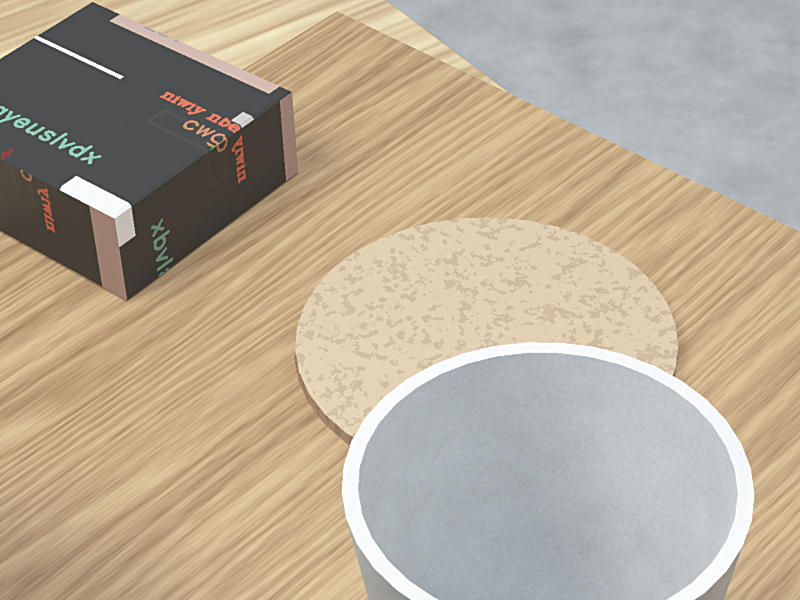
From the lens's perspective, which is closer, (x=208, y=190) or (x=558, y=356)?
(x=558, y=356)

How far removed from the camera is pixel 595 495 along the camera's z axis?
422 millimetres

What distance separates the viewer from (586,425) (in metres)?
0.41

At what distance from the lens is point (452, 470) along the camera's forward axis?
41.6cm

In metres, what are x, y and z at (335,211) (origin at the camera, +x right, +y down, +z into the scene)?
(-0.019, -0.026, 0.580)

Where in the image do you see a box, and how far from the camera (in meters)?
(132,146), 0.555 meters

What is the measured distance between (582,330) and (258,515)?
104mm

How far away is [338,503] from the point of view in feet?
1.61

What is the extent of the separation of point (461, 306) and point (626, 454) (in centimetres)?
13.5

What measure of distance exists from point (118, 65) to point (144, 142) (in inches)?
1.58

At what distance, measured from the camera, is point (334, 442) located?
50.8 centimetres

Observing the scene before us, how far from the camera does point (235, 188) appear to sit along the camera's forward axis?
1.874 ft

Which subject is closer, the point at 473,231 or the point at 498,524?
the point at 498,524

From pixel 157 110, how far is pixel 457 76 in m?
0.11

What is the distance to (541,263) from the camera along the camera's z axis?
21.80 inches

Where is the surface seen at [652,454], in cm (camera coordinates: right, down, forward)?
(5.2, 3.2, 40.8)

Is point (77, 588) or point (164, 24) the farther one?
point (164, 24)

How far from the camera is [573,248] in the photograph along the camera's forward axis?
1.832ft
